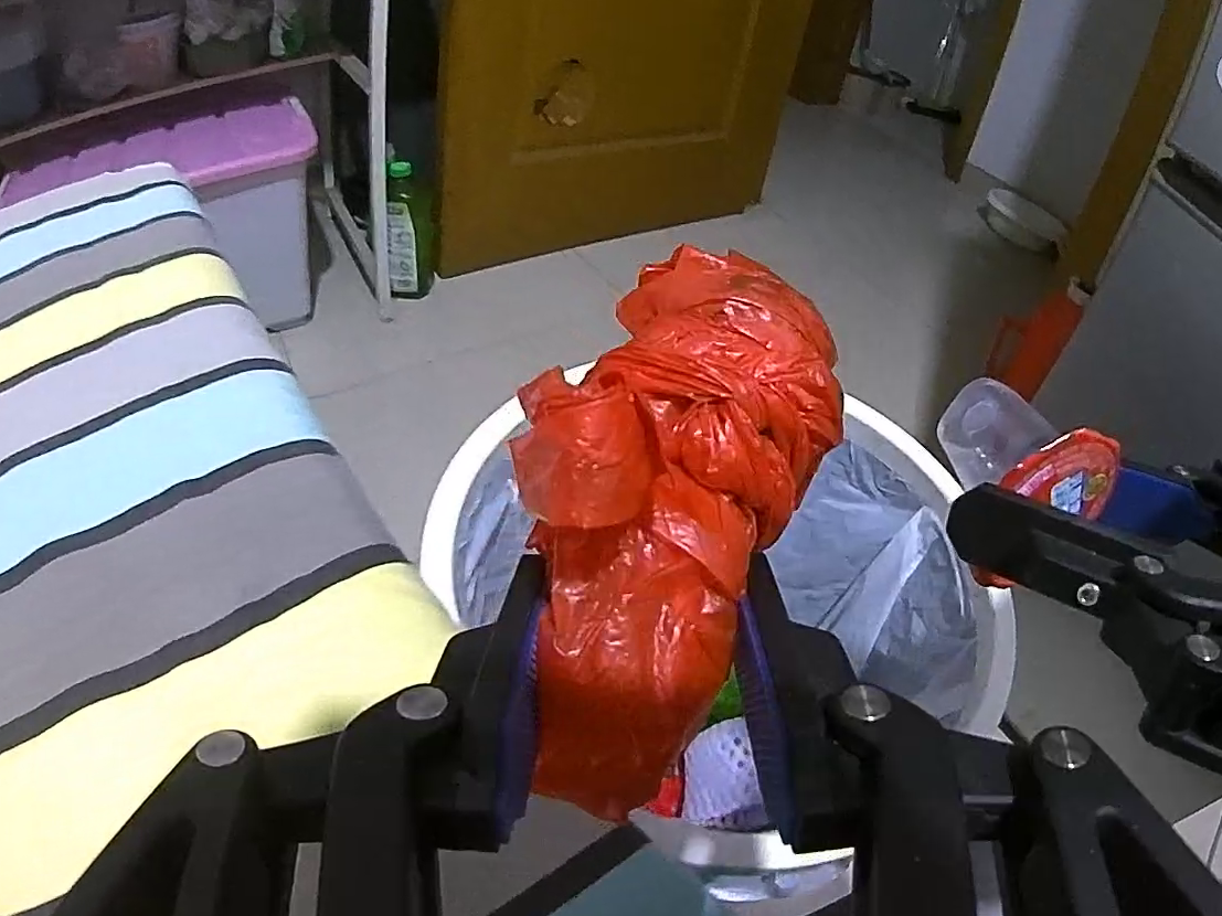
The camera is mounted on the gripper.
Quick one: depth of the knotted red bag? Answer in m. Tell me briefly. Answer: Somewhere near 0.102 m.
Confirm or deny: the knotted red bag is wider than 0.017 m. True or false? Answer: true
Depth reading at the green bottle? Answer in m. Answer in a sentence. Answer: Its depth is about 1.029 m.
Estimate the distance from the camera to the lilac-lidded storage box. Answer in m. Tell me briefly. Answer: Somewhere near 0.775 m.
